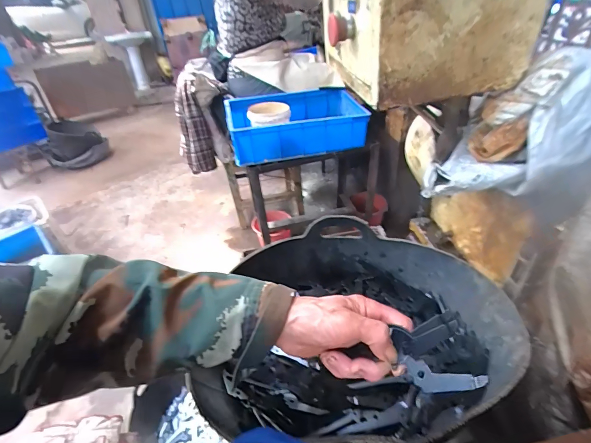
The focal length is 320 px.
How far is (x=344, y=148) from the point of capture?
4.078 ft

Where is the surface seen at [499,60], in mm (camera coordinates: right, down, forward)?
(249, -196, 394)

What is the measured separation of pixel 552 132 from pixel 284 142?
3.037 ft

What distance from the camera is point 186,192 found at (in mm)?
2745

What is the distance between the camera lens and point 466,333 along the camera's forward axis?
1.648 feet

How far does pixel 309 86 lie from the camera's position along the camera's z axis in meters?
1.57

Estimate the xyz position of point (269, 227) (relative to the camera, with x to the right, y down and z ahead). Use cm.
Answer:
(-14.3, 3.2, 180.3)

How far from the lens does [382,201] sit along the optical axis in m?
1.77

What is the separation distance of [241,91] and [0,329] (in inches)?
64.57

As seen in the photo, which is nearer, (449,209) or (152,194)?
(449,209)

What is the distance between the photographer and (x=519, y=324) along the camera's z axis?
0.43 metres

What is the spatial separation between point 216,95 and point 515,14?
4.586ft

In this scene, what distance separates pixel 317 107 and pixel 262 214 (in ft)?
1.84

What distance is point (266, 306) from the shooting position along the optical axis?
0.31 meters

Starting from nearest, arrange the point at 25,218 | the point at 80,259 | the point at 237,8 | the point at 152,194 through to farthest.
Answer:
the point at 80,259
the point at 237,8
the point at 25,218
the point at 152,194

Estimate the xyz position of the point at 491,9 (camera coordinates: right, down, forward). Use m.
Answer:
(0.215, -0.232, 0.354)

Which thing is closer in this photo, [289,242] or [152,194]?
[289,242]

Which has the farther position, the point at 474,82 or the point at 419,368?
the point at 474,82

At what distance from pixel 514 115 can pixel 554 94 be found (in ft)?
0.17

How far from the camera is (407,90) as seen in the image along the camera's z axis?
15.84 inches

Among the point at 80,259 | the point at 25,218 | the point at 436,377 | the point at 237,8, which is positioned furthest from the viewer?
the point at 25,218

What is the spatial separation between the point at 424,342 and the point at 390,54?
30.7cm

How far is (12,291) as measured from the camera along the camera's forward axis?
0.25 meters
